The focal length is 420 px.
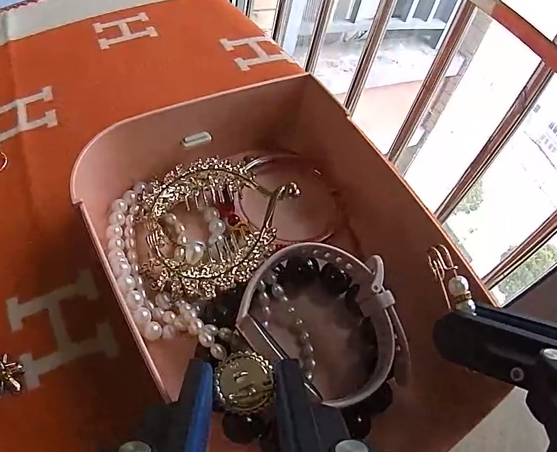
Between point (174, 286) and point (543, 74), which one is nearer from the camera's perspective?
point (174, 286)

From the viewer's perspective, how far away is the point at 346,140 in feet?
0.667

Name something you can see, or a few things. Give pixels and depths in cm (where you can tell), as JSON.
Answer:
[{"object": "pink box", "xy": [229, 115], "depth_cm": 20.2}, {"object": "gold hair comb", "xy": [202, 231], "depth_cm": 19.5}, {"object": "round gold brooch", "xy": [244, 382]}, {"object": "pearl necklace", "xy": [127, 265]}]

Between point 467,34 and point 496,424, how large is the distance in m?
0.440

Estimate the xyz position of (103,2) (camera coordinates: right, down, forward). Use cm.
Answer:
(-15.3, -20.6, 31.7)

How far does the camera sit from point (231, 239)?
0.192 metres

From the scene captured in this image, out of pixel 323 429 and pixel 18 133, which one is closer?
pixel 323 429

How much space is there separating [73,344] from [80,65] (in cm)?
20.3

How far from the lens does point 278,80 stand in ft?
0.661

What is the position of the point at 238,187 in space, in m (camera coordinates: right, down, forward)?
(-0.019, -0.018, 0.197)

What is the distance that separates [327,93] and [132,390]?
16.4 cm

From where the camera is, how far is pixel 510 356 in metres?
0.115

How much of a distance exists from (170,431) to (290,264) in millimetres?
104

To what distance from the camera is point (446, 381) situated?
0.555 ft

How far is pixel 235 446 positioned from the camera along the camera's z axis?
0.477 ft

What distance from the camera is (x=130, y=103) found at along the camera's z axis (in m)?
0.245

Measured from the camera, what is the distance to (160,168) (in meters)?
0.202

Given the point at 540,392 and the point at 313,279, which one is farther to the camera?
the point at 313,279
